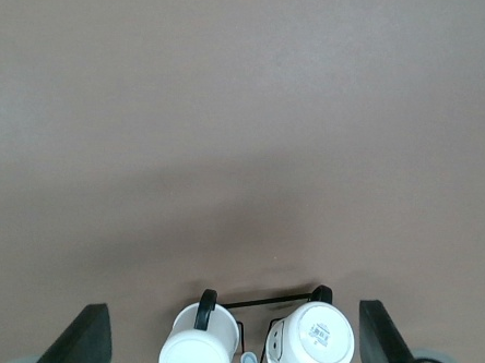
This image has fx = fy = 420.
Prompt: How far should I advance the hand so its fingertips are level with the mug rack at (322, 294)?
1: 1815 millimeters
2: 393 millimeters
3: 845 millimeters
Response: 2

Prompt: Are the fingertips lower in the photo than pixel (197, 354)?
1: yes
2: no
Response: 2

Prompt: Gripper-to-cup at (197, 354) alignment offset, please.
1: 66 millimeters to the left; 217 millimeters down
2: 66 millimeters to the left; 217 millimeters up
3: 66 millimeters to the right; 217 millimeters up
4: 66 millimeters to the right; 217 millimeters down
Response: 1

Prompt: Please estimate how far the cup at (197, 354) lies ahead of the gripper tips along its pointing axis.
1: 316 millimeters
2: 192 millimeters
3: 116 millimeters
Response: 1

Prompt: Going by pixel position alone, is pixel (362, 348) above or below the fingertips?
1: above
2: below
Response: 2

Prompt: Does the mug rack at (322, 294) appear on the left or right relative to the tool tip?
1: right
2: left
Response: 1

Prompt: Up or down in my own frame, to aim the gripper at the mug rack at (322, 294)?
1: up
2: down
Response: 2

